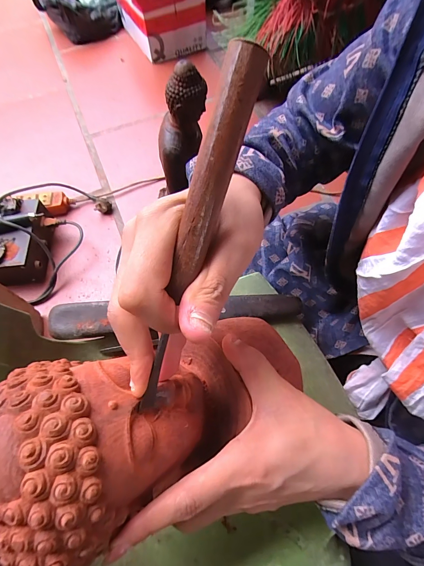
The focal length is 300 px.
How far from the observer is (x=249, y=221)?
0.156m

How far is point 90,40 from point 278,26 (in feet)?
2.264

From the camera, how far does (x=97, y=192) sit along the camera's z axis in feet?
2.529

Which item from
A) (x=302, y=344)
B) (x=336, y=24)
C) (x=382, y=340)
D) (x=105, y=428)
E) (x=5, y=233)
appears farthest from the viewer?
(x=336, y=24)

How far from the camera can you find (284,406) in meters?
0.191

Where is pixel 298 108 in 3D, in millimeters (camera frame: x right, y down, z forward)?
(81, -163, 278)

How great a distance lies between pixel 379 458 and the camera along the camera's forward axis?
0.186 m

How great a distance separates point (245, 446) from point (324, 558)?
0.171 metres

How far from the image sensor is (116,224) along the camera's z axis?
72.2 centimetres

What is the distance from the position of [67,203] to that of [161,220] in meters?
0.705

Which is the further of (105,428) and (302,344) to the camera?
(302,344)

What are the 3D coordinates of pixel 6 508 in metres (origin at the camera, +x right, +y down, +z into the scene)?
(-0.085, 0.094, 0.124)

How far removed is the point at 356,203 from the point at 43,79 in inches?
42.62

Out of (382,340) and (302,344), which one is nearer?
(382,340)

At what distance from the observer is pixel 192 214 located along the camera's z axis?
0.134 metres

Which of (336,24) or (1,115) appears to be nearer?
(336,24)

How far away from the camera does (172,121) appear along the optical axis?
0.433 metres

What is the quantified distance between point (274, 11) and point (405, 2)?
2.247 feet

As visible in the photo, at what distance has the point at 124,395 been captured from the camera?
0.162 meters

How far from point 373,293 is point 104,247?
0.606 m

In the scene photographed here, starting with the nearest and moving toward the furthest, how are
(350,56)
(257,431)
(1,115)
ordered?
(257,431) < (350,56) < (1,115)

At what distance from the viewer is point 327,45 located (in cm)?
77.1

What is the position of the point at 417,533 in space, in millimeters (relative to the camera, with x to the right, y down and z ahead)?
(124, 150, 179)
